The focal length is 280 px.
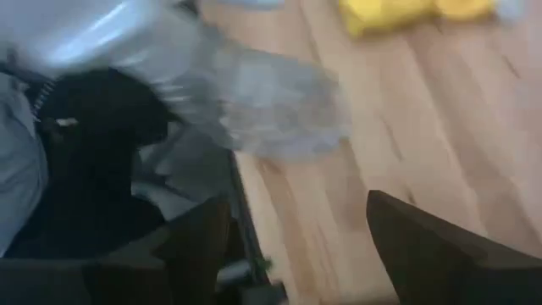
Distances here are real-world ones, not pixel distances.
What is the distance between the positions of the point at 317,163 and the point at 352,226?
0.242 ft

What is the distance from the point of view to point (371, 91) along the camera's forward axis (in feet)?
0.95

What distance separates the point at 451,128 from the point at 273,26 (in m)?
0.23

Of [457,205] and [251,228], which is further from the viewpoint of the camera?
[251,228]

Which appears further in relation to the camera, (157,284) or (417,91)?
(417,91)

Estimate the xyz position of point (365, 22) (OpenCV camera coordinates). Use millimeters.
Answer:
(93, -131, 272)

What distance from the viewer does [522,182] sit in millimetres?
226

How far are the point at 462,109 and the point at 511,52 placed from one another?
0.06 meters

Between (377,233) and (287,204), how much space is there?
0.21 m

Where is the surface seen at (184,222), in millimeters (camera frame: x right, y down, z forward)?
(-24, 19, 77)

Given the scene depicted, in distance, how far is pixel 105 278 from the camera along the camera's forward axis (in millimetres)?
39

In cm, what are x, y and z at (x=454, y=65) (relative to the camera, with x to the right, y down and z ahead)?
(17.4, -8.5, 26.1)

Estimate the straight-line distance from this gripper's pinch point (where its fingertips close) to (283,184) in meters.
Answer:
0.20

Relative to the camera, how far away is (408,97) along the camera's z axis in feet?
0.90

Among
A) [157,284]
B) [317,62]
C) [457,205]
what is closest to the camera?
[157,284]

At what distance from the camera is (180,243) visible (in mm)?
65

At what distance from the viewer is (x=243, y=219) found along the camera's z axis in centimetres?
32.4

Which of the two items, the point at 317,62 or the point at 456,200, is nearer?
the point at 456,200

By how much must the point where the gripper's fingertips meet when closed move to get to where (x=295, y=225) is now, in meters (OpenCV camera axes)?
(0.015, 0.059, 0.191)

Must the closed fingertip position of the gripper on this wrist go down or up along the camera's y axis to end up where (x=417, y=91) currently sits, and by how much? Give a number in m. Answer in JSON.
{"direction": "up", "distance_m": 0.080}

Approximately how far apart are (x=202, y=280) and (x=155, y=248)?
0.072ft

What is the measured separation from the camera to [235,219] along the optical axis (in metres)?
0.33

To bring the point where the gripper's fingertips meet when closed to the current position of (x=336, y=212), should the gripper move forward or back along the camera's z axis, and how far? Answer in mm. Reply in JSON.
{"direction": "forward", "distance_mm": 177}

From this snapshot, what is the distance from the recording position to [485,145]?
24.0 centimetres

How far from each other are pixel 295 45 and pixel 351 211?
20.3 cm

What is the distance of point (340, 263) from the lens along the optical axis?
0.28 meters

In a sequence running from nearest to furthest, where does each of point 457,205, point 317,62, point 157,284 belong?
point 157,284 → point 457,205 → point 317,62
